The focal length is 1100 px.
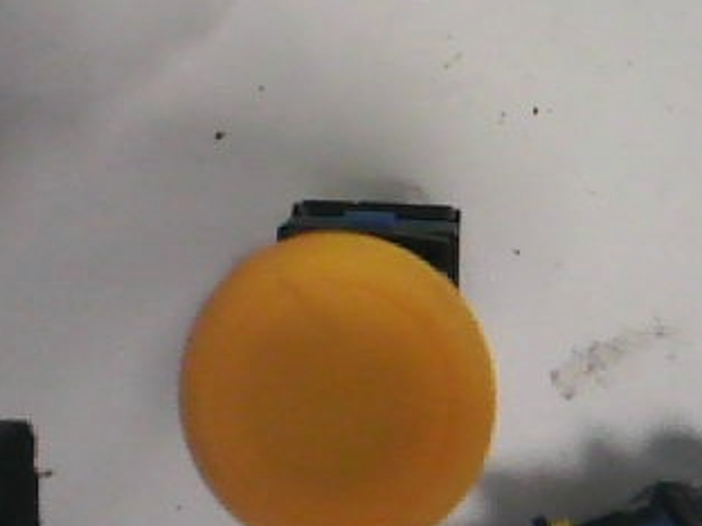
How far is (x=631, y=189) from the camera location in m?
0.213

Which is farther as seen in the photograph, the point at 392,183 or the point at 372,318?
the point at 392,183

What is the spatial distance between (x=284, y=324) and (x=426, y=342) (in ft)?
0.063

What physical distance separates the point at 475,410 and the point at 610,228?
8.1cm

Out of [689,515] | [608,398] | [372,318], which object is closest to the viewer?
[372,318]

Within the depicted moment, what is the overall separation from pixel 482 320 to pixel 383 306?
0.077m

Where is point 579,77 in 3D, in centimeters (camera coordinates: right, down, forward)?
(4.5, -3.6, 21.1)

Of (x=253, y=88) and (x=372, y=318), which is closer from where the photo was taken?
(x=372, y=318)

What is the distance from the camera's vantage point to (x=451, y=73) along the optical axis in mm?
214

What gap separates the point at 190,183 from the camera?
222mm

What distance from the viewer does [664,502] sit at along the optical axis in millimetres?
208

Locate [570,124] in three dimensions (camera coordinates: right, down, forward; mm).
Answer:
(43, -27, 213)

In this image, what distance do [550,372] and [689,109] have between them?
59mm

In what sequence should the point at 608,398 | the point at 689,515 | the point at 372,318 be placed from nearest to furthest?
the point at 372,318, the point at 689,515, the point at 608,398

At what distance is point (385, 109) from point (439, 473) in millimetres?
90

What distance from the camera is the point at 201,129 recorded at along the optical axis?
220 mm

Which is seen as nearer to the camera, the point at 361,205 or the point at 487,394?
the point at 487,394

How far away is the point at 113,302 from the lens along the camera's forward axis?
0.227 m

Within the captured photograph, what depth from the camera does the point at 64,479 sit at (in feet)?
0.764

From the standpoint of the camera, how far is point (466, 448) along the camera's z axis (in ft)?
0.481

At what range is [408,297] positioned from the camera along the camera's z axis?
147 millimetres

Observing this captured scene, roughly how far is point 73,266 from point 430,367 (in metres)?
0.105

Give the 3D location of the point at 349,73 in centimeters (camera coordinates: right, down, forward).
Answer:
(0.0, -3.8, 21.6)
